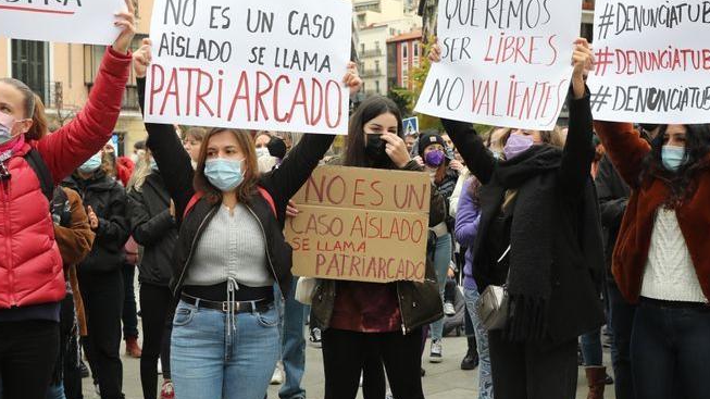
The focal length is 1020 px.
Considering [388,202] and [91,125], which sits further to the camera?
[388,202]

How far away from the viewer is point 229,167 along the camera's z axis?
181 inches

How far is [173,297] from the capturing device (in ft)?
15.4

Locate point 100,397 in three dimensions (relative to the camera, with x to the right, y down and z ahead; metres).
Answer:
(-1.81, 1.41, 7.47)

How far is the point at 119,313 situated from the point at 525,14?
362 centimetres

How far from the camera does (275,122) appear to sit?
484 centimetres

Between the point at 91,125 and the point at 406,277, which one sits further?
the point at 406,277

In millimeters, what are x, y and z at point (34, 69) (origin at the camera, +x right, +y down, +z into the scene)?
(-11347, -4626, 37729)

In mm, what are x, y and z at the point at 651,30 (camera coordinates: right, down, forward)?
(1441, -820, 4887)

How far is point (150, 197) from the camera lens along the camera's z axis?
6980 millimetres

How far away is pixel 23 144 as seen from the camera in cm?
432

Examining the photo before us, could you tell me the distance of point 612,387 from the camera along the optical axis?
8.17 meters

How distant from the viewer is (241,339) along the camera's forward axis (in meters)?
4.57

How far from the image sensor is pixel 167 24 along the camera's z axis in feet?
16.0

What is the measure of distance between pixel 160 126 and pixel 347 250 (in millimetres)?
1135

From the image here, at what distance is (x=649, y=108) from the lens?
4.69 meters

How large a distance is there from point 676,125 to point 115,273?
3964mm

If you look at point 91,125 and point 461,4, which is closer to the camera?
point 91,125

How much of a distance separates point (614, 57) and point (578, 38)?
293mm

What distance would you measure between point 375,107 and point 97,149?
60.2 inches

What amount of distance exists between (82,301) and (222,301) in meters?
2.46
